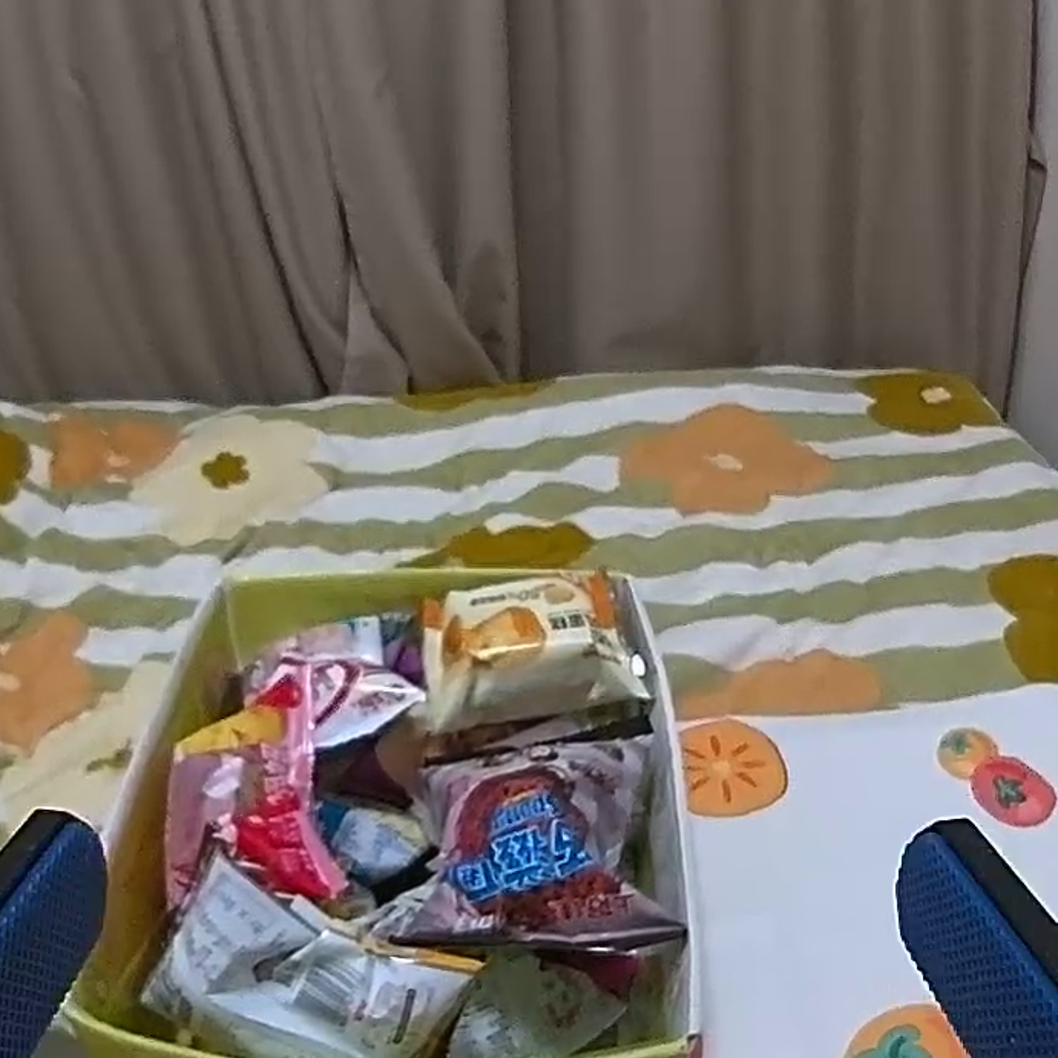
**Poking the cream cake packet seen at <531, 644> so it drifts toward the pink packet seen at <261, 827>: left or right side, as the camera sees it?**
right

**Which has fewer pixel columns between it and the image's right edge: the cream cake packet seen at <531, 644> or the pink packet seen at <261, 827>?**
the cream cake packet

